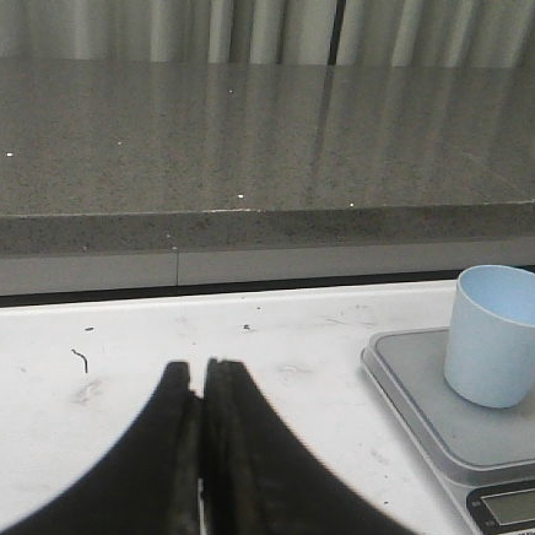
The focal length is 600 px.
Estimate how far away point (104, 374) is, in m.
0.497
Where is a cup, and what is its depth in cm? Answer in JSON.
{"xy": [486, 368], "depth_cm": 41.3}
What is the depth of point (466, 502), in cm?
38.0
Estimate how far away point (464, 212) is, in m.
0.616
